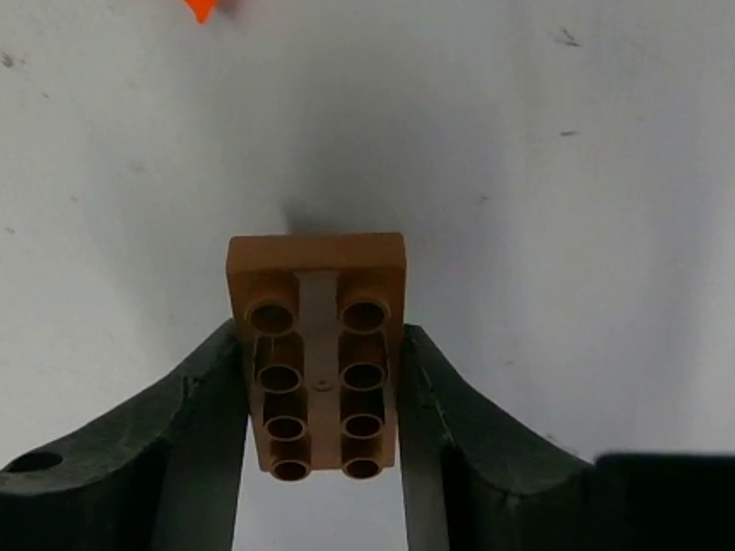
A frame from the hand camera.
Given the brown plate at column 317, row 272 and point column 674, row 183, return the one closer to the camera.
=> The brown plate at column 317, row 272.
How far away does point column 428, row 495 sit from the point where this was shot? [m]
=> Approximately 0.085 meters.
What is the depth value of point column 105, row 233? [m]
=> Approximately 0.142 meters.
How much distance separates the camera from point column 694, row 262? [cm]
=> Approximately 16.0 centimeters.
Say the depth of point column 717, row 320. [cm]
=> Approximately 17.4 centimeters.
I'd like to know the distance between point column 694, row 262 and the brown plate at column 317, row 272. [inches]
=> Approximately 3.8 inches.
